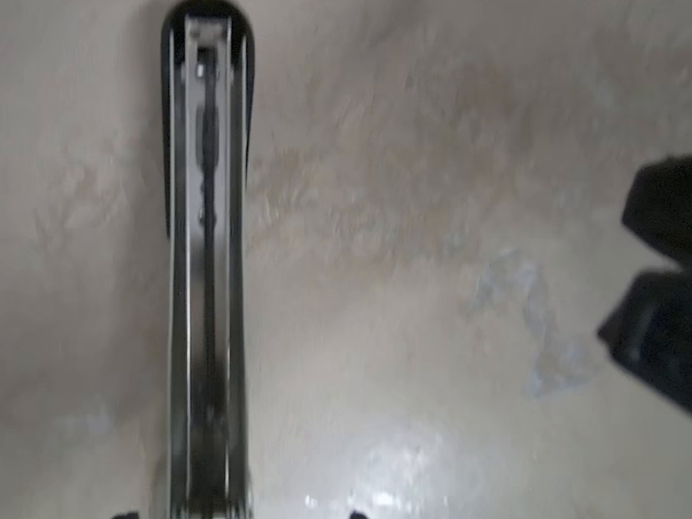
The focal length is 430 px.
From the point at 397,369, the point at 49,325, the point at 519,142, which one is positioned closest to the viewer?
the point at 49,325

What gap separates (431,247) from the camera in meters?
0.172

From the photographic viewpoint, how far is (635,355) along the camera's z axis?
8.2 cm

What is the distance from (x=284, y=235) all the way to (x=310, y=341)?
3.6 cm

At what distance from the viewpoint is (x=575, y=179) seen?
0.195 m

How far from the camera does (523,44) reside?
0.631 ft

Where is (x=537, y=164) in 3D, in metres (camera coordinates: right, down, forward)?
(0.069, -0.033, 0.190)

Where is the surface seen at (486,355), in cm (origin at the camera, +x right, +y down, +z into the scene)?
(4.9, 3.4, 17.5)

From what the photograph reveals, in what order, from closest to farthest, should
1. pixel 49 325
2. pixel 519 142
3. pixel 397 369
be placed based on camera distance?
pixel 49 325 < pixel 397 369 < pixel 519 142

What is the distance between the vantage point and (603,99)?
202mm

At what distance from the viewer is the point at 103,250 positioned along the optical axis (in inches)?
5.17

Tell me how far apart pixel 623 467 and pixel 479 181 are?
116 mm

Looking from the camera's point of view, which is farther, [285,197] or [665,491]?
[665,491]

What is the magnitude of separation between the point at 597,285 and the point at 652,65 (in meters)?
0.085

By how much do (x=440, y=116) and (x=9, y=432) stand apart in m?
0.184

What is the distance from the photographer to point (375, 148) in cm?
16.8

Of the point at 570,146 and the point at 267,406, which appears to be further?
the point at 570,146

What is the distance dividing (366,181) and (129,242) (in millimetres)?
87

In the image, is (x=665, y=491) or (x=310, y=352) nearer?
(x=310, y=352)

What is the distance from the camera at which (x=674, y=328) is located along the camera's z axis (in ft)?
0.259

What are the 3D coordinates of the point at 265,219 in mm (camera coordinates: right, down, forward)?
(-29, -13, 151)

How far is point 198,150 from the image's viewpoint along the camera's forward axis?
131mm

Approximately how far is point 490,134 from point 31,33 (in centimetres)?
16.8
